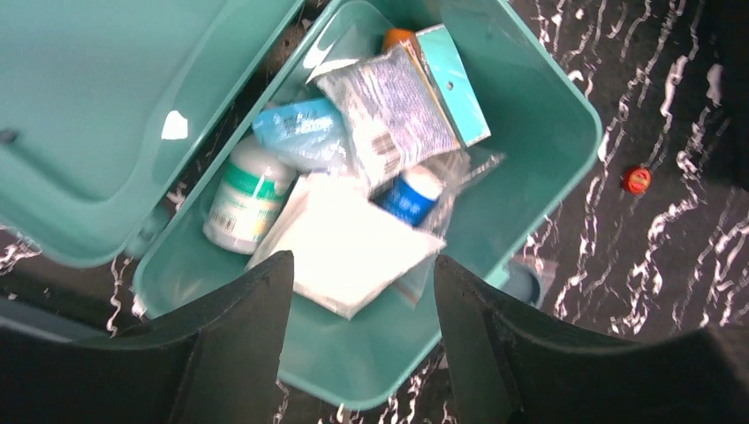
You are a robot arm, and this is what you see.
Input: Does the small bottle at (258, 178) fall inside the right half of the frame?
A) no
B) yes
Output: A
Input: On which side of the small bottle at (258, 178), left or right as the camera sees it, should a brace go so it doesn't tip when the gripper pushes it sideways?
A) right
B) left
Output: B
